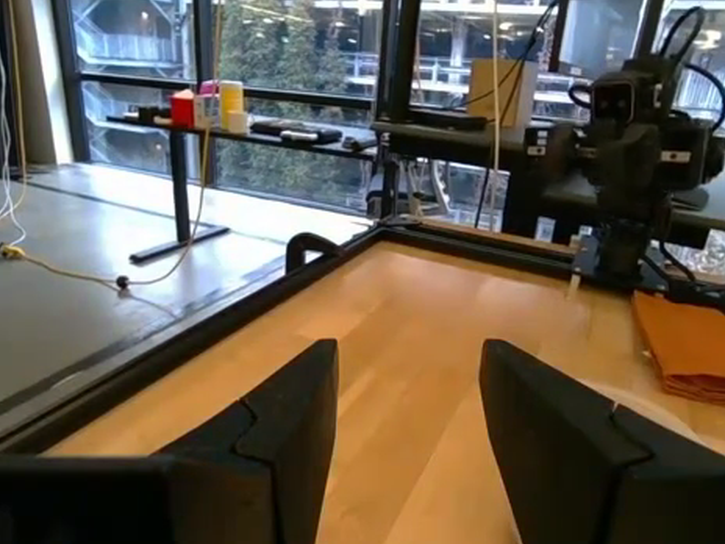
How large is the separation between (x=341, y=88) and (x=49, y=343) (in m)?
2.027

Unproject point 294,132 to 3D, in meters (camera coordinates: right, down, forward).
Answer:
(-0.245, -0.503, 1.829)

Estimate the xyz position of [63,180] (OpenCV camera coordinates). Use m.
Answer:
(-2.096, -0.639, 3.541)

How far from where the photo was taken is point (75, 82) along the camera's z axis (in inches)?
143.14

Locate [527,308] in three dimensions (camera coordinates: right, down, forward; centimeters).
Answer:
(21.0, 4.7, 64.3)

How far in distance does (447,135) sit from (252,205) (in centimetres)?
245.6

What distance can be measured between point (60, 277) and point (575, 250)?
2382 mm

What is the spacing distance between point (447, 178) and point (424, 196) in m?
0.147

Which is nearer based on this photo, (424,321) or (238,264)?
(424,321)

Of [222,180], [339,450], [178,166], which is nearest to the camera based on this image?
[339,450]

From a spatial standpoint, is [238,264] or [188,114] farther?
[238,264]

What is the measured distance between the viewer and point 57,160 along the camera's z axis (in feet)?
11.828

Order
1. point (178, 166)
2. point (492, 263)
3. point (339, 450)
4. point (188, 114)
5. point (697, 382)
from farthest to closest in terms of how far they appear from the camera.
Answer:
point (178, 166), point (188, 114), point (492, 263), point (697, 382), point (339, 450)

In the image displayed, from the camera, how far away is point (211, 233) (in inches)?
114.90

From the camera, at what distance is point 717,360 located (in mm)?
501

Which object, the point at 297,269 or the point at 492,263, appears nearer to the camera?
the point at 297,269

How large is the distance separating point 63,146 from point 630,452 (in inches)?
169.60

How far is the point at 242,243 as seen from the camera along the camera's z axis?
2.846 metres

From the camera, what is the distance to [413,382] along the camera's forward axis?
0.481 meters

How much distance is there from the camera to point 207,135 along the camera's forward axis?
184.7cm

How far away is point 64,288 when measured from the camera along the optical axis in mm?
2285

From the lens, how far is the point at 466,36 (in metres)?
2.544

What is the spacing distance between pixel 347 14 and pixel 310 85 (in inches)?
17.49
